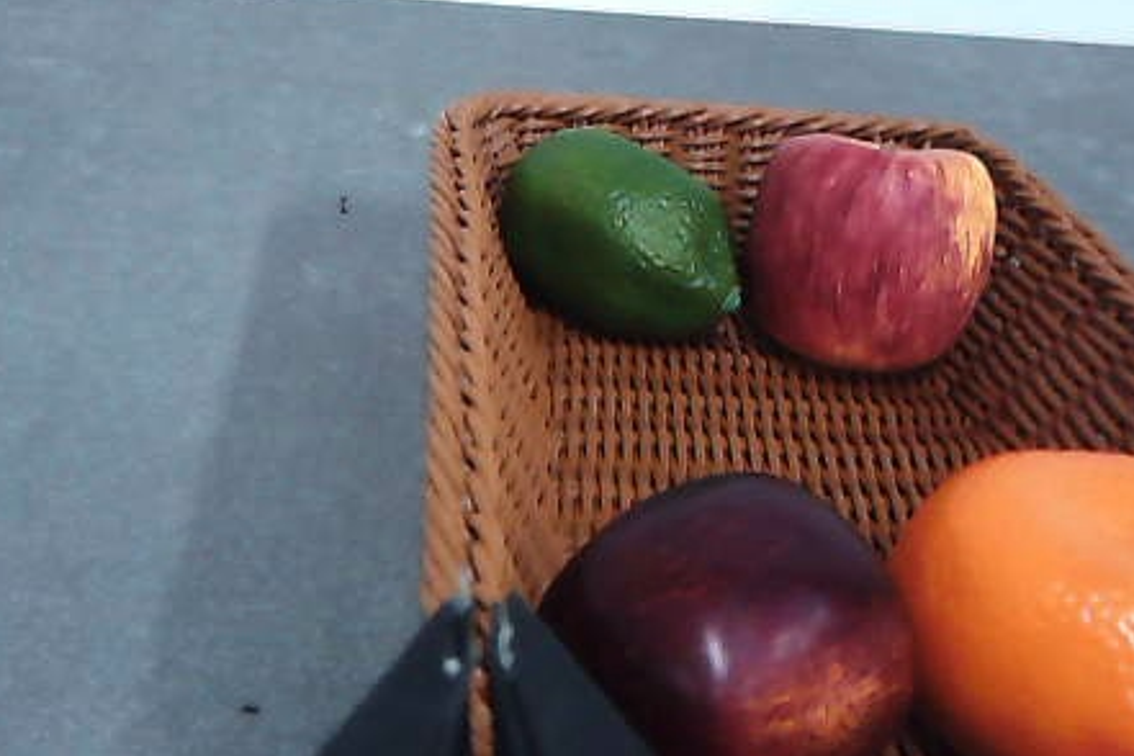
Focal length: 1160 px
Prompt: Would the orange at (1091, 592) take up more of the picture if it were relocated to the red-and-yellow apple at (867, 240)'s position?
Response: no

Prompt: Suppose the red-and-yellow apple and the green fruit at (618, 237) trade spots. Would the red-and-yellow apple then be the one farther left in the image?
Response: yes

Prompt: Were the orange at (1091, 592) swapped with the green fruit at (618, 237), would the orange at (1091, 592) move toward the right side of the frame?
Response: no

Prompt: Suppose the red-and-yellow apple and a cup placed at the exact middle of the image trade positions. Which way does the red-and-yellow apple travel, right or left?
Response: left

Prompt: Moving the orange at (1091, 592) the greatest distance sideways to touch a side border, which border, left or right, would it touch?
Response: left

